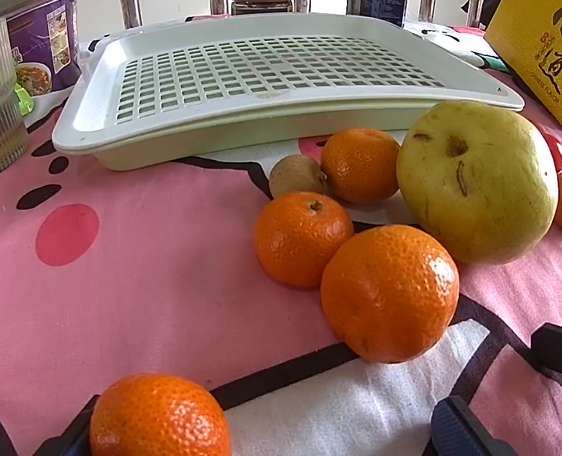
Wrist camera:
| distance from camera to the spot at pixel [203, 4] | 1359 mm. |
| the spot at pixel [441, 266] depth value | 99 mm. |
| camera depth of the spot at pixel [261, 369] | 114 mm. |
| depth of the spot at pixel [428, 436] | 97 mm. |
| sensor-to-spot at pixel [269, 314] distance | 130 mm. |
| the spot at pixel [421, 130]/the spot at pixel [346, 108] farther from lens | The spot at pixel [346, 108]. |
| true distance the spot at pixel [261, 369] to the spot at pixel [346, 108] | 137 mm. |
